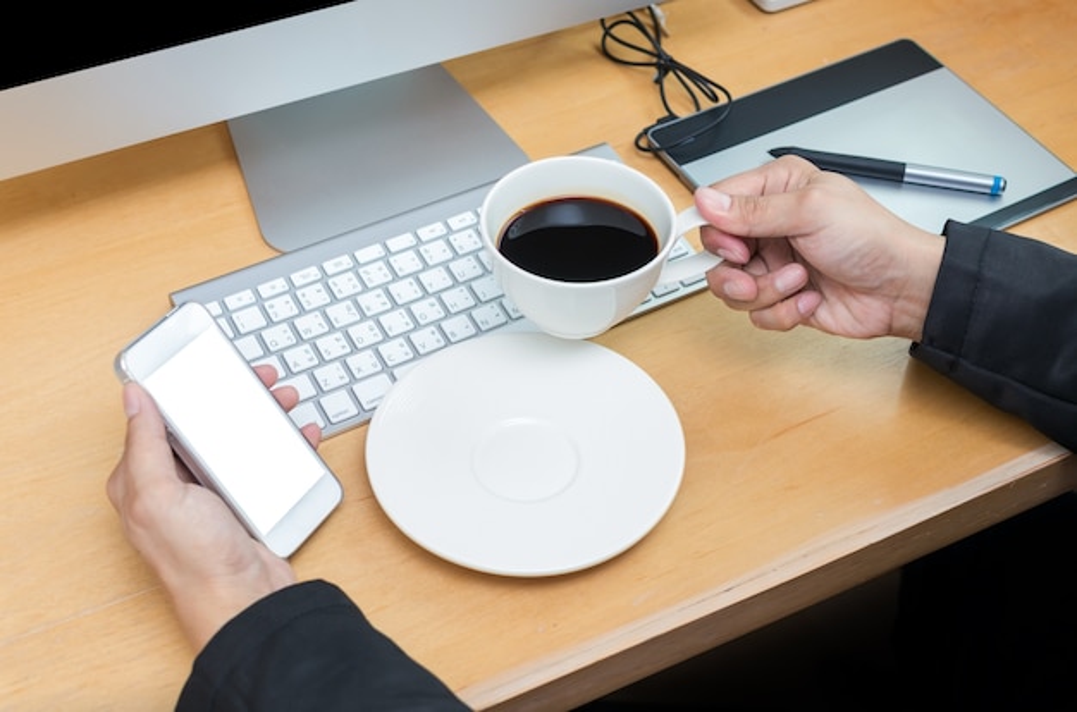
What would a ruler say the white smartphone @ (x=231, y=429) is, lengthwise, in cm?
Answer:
11.6
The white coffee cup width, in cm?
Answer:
8.5
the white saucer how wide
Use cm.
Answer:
14.6
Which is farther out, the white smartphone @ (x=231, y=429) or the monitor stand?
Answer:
monitor stand
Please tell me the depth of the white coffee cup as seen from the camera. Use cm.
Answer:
81.0
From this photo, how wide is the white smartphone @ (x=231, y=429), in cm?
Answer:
4.9
